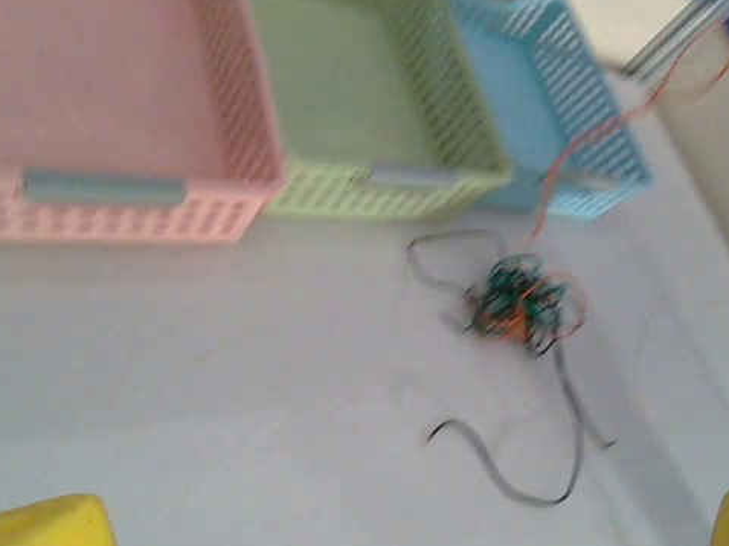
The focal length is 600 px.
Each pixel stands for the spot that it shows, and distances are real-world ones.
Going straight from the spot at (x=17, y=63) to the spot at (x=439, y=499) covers 0.425 metres.
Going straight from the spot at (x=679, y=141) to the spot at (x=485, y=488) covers 0.702 metres.
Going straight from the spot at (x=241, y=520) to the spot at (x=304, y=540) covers 0.041 metres.
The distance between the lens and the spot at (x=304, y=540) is 0.363 metres.
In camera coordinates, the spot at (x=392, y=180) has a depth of 0.440 metres.
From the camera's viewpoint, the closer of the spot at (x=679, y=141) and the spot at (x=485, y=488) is the spot at (x=485, y=488).
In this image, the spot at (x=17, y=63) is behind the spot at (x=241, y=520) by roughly 0.083 metres.
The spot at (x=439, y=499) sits 0.416 metres from the camera.
